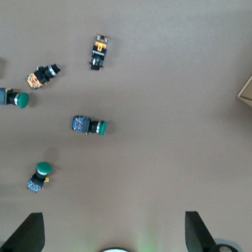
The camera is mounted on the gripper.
The distance from the camera to the scattered push buttons at [87, 125] comes out to 58.0cm.
The distance separating the scattered push buttons at [87, 125] and the spot at pixel [217, 191] is roughly 39.8cm.
From the look of it, the spot at pixel [95, 86] is 57.9cm from the camera.
Measured from the camera, the spot at pixel [24, 16] is 53.7cm away.
In this image, the depth of the spot at pixel [27, 167] is roughly 64.0cm.
The segment joining the spot at pixel [95, 86] and the spot at pixel [24, 16] has a length of 21.8cm.
The camera is separated from the spot at pixel [95, 24] by 54.0cm.
